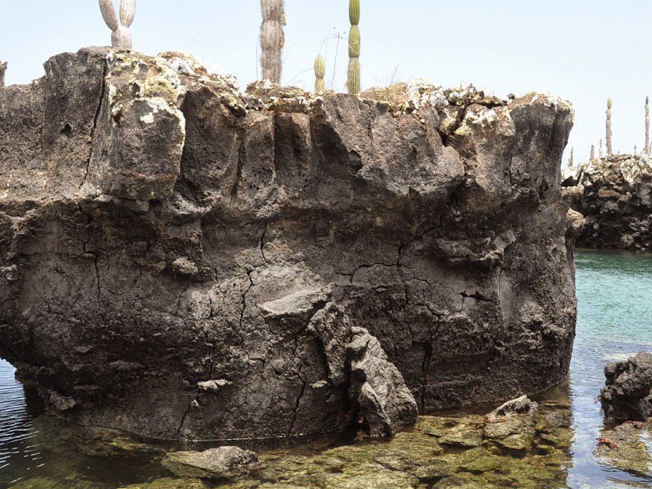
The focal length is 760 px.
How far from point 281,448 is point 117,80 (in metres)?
4.14

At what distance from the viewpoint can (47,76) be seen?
27.3 ft

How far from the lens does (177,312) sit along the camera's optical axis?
7969 mm

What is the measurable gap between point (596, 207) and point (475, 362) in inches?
1303

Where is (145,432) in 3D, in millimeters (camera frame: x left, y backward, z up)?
(1939, -8344, -2027)

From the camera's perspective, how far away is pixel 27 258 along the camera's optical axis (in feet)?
27.6

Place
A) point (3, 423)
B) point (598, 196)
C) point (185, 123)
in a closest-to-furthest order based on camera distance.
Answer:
point (185, 123)
point (3, 423)
point (598, 196)

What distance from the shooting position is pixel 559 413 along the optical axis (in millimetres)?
9545

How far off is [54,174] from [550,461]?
19.7ft

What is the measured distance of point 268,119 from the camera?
815 centimetres

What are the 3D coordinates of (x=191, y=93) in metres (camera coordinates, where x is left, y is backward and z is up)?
(1.33, -7.62, 1.50)

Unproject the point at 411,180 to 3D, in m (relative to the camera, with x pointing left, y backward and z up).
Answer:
(-0.98, -8.64, 0.74)

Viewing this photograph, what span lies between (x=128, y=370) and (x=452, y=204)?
4165 mm

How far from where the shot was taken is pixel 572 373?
1174 cm

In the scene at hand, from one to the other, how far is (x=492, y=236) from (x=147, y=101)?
15.1ft

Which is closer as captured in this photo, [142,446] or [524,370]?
[142,446]

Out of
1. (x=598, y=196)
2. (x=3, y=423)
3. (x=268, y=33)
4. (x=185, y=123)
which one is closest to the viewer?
(x=185, y=123)

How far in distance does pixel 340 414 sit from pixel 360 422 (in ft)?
0.79

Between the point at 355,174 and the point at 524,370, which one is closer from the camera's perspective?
the point at 355,174

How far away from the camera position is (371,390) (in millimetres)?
8287

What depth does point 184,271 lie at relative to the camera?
7836mm

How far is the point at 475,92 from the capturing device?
9.54 meters

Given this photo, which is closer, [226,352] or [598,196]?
[226,352]
